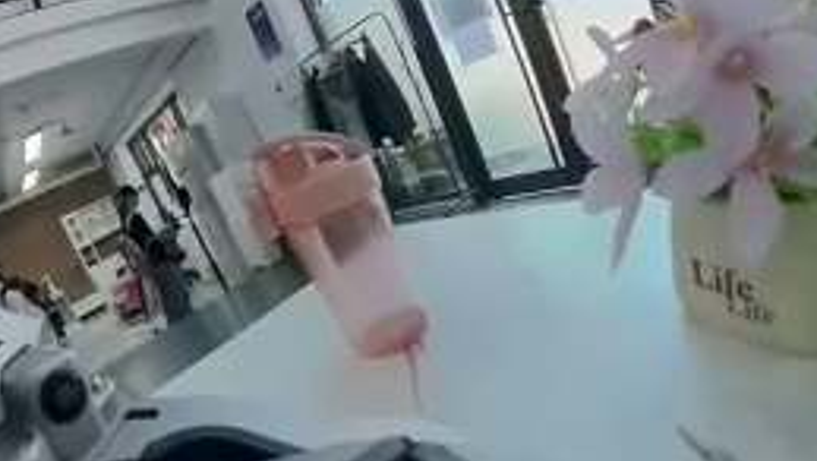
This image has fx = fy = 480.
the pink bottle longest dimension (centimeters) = 16.6
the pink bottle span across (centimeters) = 6.9
